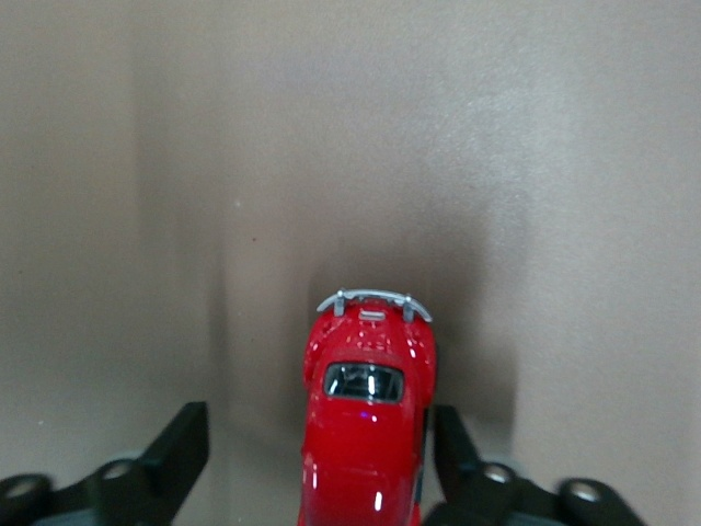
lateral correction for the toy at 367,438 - right
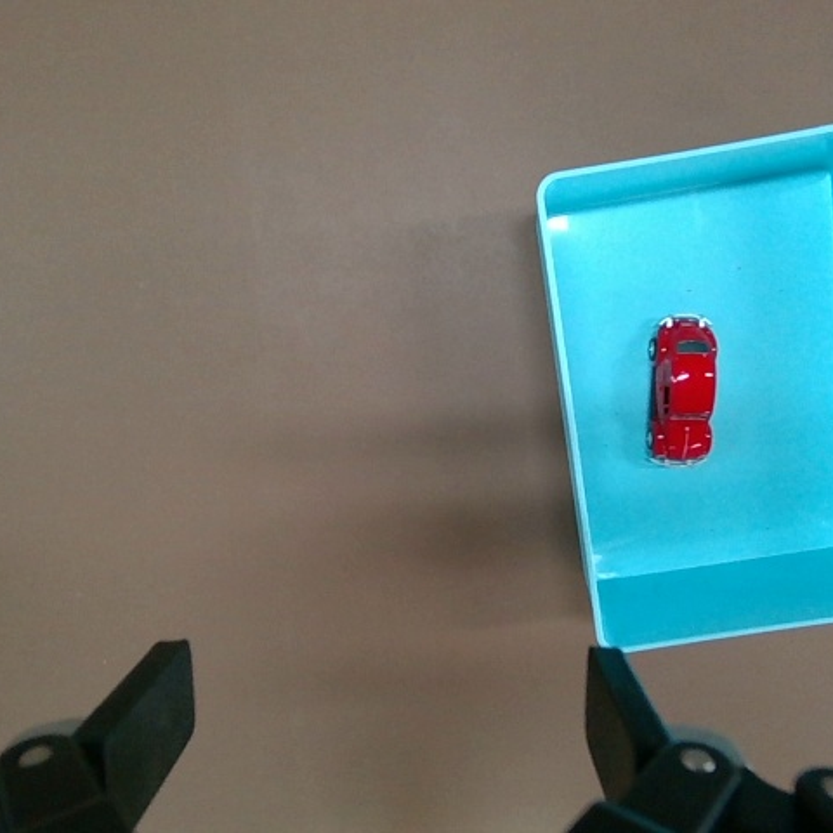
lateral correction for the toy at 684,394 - right
